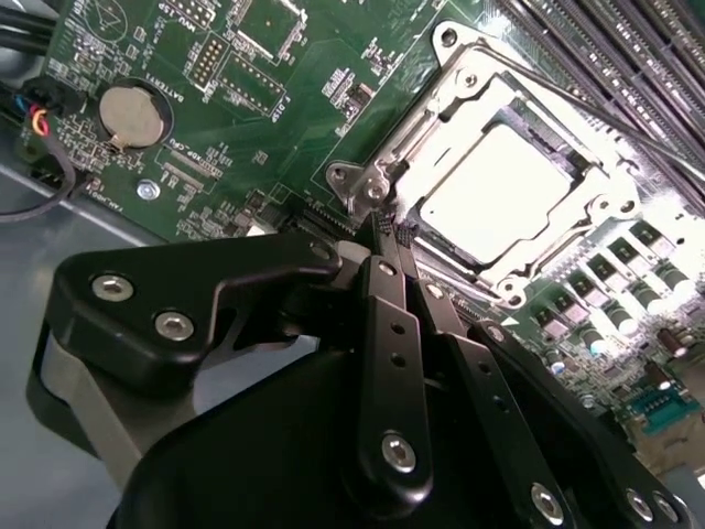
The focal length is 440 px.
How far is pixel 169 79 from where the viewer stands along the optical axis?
0.138 m

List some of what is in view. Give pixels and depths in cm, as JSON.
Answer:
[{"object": "round coin battery", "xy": [130, 114], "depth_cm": 13.8}, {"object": "cpu cover", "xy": [595, 176], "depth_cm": 15.1}]

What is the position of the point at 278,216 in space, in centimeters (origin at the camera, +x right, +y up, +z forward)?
(-2.4, 1.5, 14.7)

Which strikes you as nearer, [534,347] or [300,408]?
[300,408]

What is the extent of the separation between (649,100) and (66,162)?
0.190 meters

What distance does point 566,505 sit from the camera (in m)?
0.068

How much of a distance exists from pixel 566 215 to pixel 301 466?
0.137 m

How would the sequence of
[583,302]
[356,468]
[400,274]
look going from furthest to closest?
[583,302], [400,274], [356,468]

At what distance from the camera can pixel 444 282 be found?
182mm

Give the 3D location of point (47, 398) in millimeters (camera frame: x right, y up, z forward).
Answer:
(-55, -25, 78)

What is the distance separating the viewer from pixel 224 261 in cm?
9.3

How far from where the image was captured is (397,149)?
0.476 ft

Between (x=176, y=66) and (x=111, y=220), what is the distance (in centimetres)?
6.3

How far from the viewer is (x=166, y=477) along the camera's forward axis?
5.5 centimetres

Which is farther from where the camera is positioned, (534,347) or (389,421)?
(534,347)

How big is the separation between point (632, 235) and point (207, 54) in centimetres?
17.0

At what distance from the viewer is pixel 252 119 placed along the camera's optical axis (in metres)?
0.146

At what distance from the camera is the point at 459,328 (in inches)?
4.51
